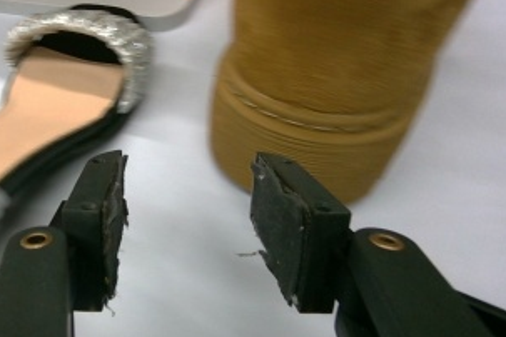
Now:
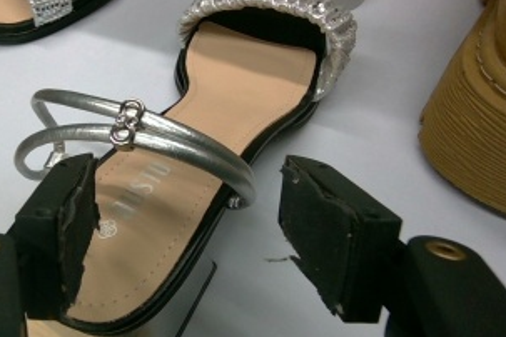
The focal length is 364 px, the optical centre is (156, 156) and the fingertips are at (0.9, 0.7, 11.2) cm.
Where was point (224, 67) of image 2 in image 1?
[44, 88]
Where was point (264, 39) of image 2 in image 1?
[88, 59]
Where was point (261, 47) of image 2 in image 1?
[82, 67]
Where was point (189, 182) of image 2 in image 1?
out of view
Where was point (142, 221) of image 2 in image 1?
out of view
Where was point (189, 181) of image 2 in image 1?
out of view
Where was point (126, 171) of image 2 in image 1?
out of view
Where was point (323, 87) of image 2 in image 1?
[126, 100]
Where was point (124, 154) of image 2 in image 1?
out of view
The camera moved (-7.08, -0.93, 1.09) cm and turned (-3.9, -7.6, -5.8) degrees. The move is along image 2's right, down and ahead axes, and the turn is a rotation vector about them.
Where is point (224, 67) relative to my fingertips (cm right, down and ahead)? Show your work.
Match in image 1: (44, 88)
Lens distortion: small
Corrected for the turn = (44, 88) rotated by (3.9, 7.6, 5.8) degrees = (102, 56)
Parallax in x = 102 − 224 = -122 px
Pixels from centre = 102 − 156 = -54 px
Depth = (focal length × move right − pixels from centre × move ahead) ÷ parallax = (364 × (-7.08) − (-54) × 1.09) ÷ (-122) = (-2577.12 − (-58.86)) ÷ (-122) = -2518.26 ÷ (-122) = 20.6 cm
Right of the camera = (x − centre x) × depth ÷ focal length = (224 − 156) × 20.6 ÷ 364 = 3.8 cm
Down from the camera = (y − centre y) × depth ÷ focal length = (67 − 156) × 20.6 ÷ 364 = -5.0 cm
From the fingertips = (right, down, depth) − fingertips = (3.8, -5.0, 20.6) − (0.9, 0.7, 11.2) = (2.9, -5.7, 9.4) cm
Between the fingers? no
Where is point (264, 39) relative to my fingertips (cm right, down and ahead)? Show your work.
Match in image 1: (88, 59)
Lens distortion: small
Corrected for the turn = (88, 59) rotated by (3.9, 7.6, 5.8) degrees = (147, 29)
Parallax in x = 147 − 264 = -117 px
Pixels from centre = 147 − 156 = -9 px
Depth = (focal length × move right − pixels from centre × move ahead) ÷ parallax = (364 × (-7.08) − (-9) × 1.09) ÷ (-117) = (-2577.12 − (-9.81)) ÷ (-117) = -2567.31 ÷ (-117) = 21.9 cm
Right of the camera = (x − centre x) × depth ÷ focal length = (264 − 156) × 21.9 ÷ 364 = 6.5 cm
Down from the camera = (y − centre y) × depth ÷ focal length = (39 − 156) × 21.9 ÷ 364 = -7.0 cm
From the fingertips = (right, down, depth) − fingertips = (6.5, -7.0, 21.9) − (0.9, 0.7, 11.2) = (5.6, -7.7, 10.7) cm
Between the fingers? no
